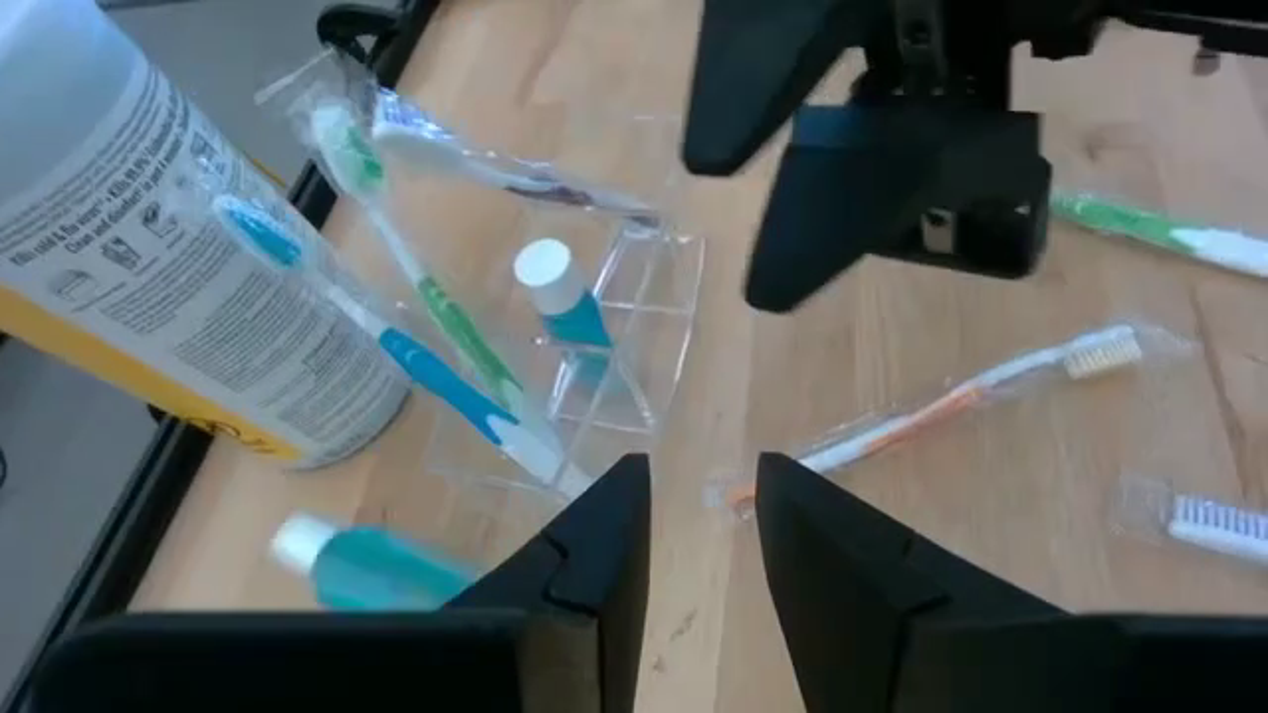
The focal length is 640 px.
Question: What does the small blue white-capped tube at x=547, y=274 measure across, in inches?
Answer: ~0.8 inches

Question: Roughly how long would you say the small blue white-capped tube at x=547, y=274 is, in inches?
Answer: ~1.9 inches

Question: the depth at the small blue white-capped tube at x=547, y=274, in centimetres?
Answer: ~23.8 centimetres

